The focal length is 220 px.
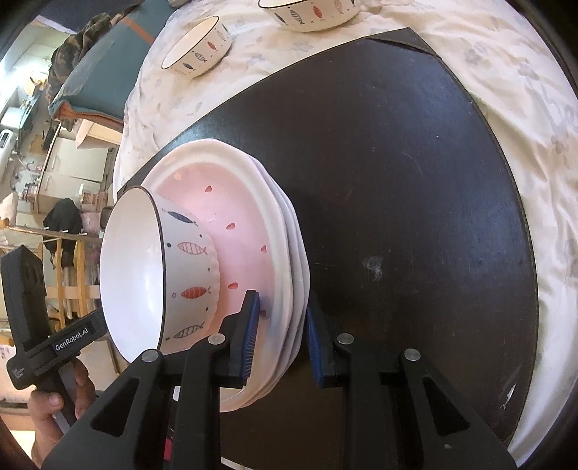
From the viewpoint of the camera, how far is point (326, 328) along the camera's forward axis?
0.279 ft

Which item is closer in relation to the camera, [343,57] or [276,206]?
[276,206]

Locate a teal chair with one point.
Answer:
(105, 54)

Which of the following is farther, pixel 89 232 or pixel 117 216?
pixel 89 232

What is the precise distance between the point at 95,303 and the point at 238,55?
198.9cm

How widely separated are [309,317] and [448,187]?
4.16 inches

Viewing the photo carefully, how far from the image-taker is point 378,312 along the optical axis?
0.11 metres

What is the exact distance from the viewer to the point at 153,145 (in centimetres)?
27.2

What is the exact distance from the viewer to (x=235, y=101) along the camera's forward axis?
0.637ft

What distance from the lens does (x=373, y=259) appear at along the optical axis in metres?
0.12

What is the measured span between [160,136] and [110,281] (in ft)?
0.75

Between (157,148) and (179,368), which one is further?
(157,148)

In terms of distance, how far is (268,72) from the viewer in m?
0.18

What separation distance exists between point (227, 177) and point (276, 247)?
0.204 ft

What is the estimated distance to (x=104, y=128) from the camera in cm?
60.2

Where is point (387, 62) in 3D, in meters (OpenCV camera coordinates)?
(0.085, -0.141, 0.119)

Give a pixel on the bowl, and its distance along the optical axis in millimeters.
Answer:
(133, 267), 150 millimeters

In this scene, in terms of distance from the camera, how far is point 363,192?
12.5cm

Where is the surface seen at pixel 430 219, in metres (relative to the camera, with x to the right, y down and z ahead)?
(0.084, -0.012, 0.104)
